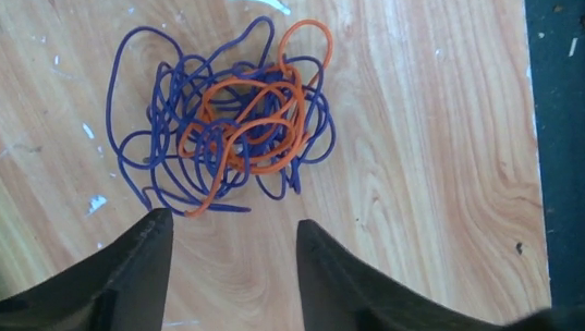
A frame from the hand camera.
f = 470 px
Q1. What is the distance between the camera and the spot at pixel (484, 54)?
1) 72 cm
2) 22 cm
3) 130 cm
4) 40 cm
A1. 2

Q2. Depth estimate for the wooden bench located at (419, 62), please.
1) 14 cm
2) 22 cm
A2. 2

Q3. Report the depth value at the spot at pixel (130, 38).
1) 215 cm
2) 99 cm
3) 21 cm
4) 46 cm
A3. 3

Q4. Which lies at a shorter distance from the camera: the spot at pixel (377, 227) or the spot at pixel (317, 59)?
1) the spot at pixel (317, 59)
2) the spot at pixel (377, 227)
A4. 1

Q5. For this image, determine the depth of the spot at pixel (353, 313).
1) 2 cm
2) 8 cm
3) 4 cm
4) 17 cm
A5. 2

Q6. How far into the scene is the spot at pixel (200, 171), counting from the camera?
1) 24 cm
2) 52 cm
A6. 1

